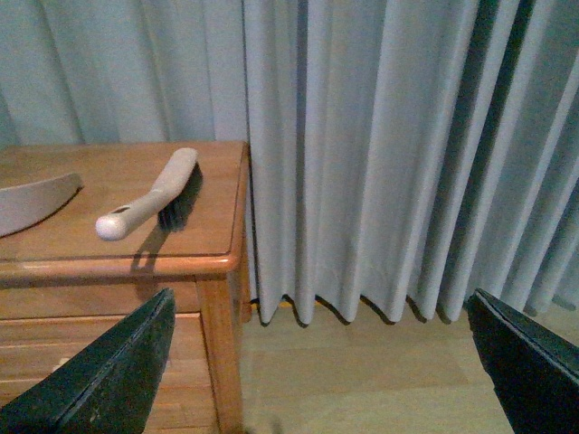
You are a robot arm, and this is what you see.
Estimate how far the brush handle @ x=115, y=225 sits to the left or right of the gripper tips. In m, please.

Left: 0.146 meters

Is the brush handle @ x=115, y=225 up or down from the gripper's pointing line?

Down

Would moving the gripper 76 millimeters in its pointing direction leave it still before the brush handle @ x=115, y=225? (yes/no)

Yes

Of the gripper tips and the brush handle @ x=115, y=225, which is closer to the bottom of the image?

The gripper tips

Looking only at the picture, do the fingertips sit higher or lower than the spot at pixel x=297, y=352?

Higher

